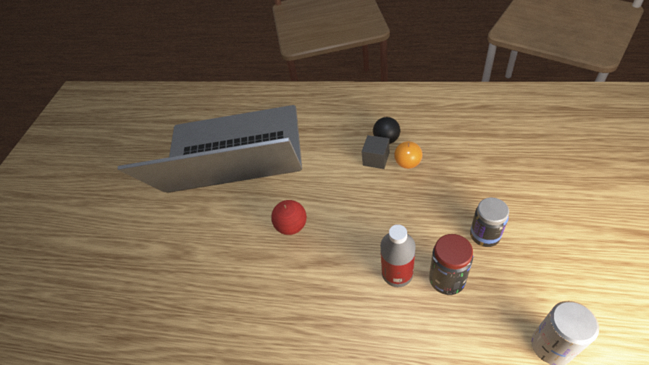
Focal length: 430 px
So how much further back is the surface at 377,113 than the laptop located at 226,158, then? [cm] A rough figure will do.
about 26 cm
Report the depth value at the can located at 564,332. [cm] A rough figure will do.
about 63 cm
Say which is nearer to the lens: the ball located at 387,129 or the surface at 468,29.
the ball located at 387,129
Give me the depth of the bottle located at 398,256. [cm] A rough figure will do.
about 75 cm
